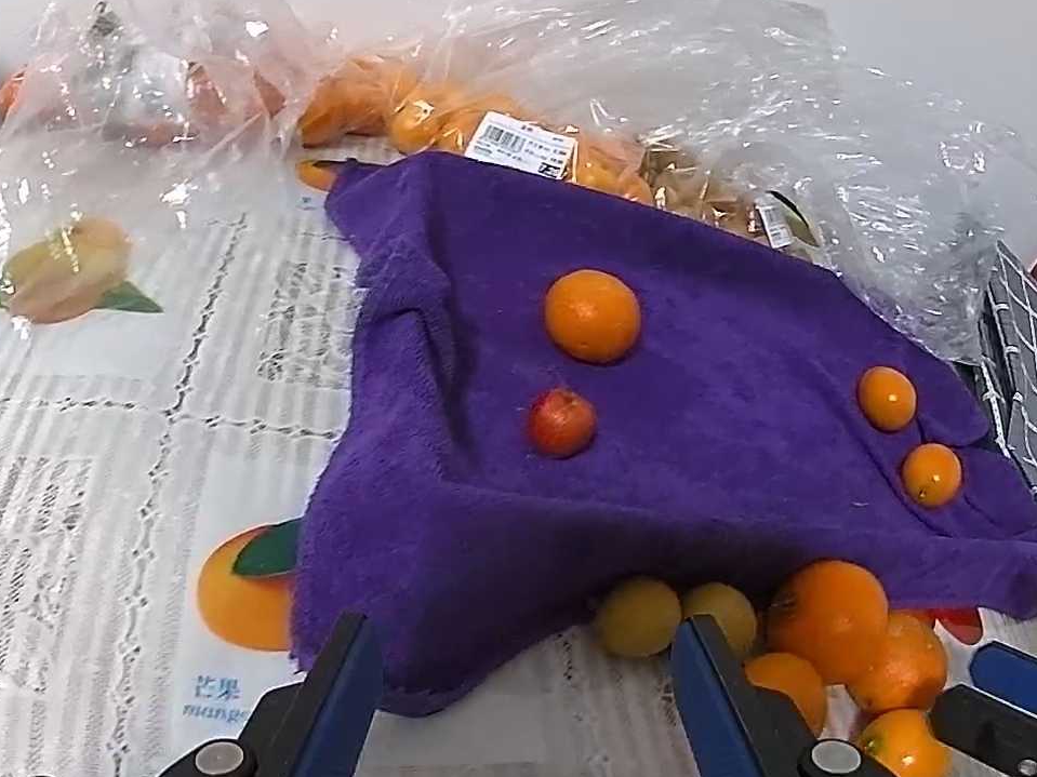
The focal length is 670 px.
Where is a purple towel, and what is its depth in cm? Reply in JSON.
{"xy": [679, 456], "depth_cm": 25.6}
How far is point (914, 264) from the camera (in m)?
0.387
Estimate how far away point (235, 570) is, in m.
0.167
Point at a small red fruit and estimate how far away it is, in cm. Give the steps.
Location: (562, 424)
Edges: (562, 388), (562, 458)
Size in pixels = 458 - 388 = 70 px
True size: about 2.4 cm
Depth = focal length * true size / size in pixels = 670 * 2.4 / 70 = 23.0 cm
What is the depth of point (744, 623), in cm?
19.0
